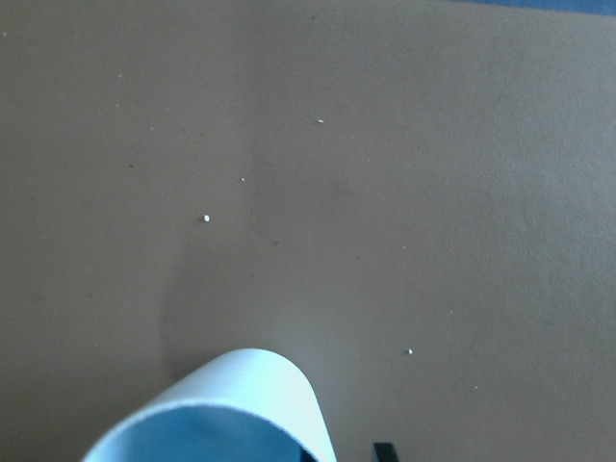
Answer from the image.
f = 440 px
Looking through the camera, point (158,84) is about 19.4 centimeters away.
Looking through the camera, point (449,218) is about 19.0 centimeters away.
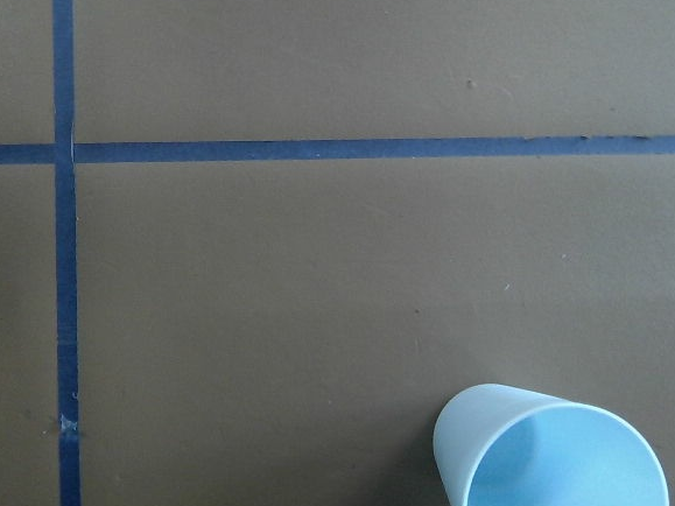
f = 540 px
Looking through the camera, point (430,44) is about 28.3 centimeters away.
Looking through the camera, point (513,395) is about 23.0 centimeters away.
